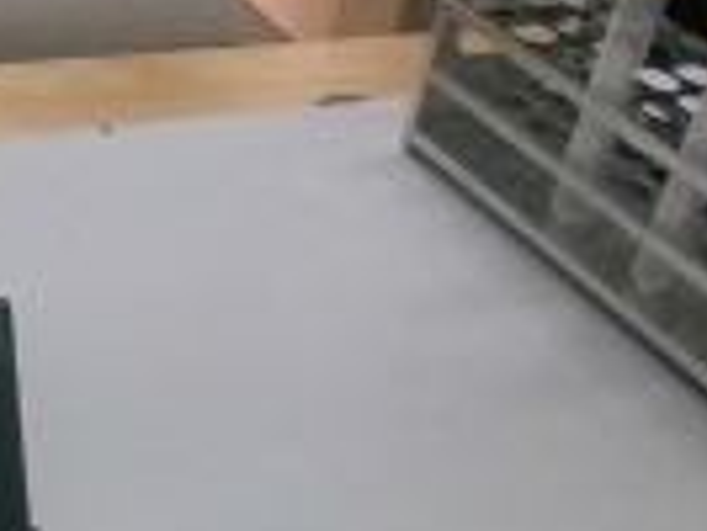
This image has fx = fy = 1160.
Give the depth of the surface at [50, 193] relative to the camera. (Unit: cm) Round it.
The depth is 43 centimetres.
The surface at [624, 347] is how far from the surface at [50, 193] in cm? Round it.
Somewhere around 22 centimetres.
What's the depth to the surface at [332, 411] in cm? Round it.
The depth is 36 centimetres.
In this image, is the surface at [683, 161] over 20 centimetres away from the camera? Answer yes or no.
Yes
